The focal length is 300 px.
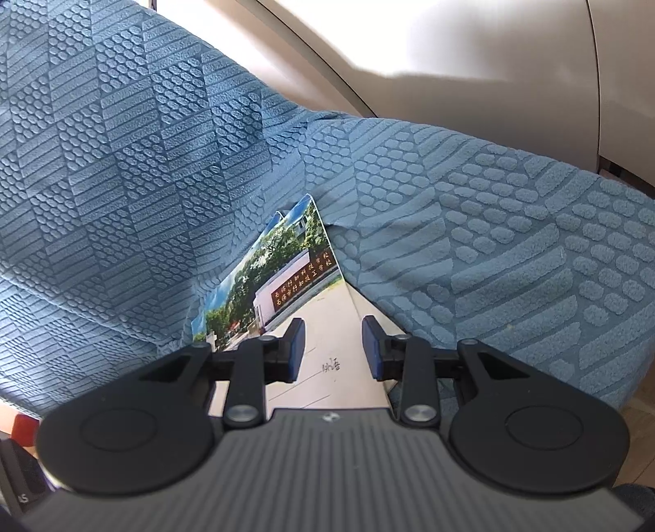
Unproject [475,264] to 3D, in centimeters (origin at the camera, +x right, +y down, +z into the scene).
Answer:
(7.5, 0.6, 14.5)

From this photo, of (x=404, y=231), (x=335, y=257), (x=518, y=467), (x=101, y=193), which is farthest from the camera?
(x=101, y=193)

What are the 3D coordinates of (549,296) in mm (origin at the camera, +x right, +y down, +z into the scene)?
(100, 20, 111)

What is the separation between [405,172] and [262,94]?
7.66 inches

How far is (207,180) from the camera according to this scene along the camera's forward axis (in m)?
0.314

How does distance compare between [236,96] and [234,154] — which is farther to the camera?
[234,154]

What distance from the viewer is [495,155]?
157mm

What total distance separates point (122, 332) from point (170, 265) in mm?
118

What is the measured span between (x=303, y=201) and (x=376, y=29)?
0.633 ft

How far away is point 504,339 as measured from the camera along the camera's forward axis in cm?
12.0

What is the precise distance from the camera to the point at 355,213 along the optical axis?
0.714 feet

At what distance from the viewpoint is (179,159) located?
11.31 inches

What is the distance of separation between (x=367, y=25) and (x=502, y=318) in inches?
11.33

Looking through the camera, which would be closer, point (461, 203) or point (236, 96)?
point (461, 203)

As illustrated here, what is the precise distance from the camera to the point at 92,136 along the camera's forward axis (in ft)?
0.730

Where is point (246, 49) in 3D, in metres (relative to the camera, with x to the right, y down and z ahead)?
(-0.123, -0.296, 0.358)

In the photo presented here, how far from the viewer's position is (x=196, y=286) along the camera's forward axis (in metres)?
0.341

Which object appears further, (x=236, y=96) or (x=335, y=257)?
(x=236, y=96)

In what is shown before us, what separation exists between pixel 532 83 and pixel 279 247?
257 millimetres

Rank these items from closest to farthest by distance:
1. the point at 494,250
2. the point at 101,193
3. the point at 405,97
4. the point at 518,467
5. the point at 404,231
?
the point at 518,467 < the point at 494,250 < the point at 404,231 < the point at 101,193 < the point at 405,97

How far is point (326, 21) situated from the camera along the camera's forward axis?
26.7 centimetres

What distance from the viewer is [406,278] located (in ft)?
0.557

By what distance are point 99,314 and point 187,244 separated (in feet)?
0.500
